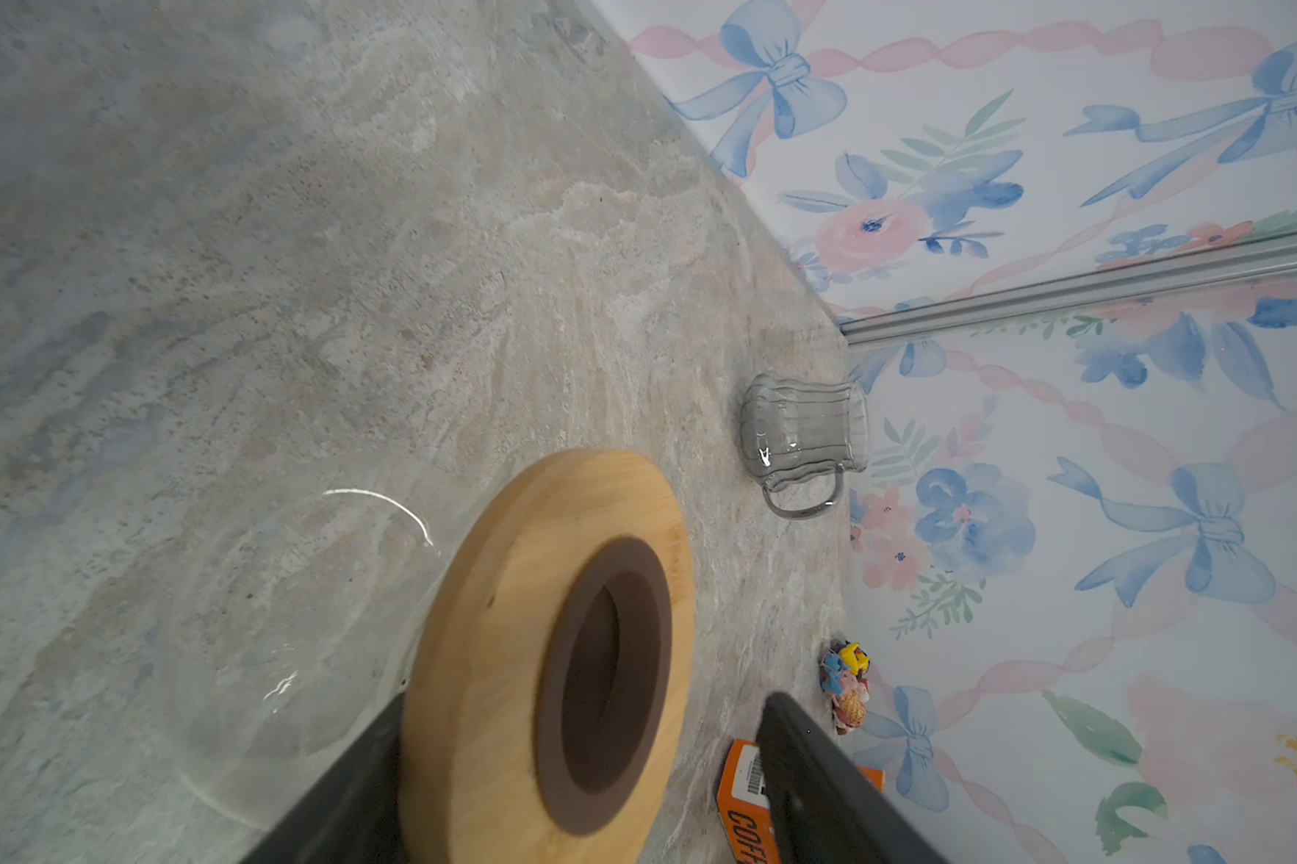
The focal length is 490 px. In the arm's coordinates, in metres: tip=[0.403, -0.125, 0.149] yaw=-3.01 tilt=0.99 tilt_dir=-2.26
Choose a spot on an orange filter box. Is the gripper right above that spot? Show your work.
Orange filter box: at (744, 813)
Spot straight below the gripper: (317, 617)
Offset right in the image ≈ 0.310 m
Offset up in the image ≈ -0.180 m
Image right, in the arm's axes = (cos(yaw), sin(yaw)) = (cos(-3.01), sin(-3.01)) = (-0.991, -0.131)
Image up, in the arm's axes = (-sin(yaw), cos(yaw)) = (0.131, -0.991)
Move = offset right * image right + offset up * image up = 0.310 * (-0.991, -0.131) + (-0.180) * (0.131, -0.991) = (-0.331, 0.138) m
Target = tip + move = (0.403, -0.125) + (-0.331, 0.138) = (0.072, 0.013) m
Length of the move = sqrt((-0.331)^2 + 0.138^2) = 0.359 m
Lined up (within 0.02 m)? 0.359 >= 0.02, so no
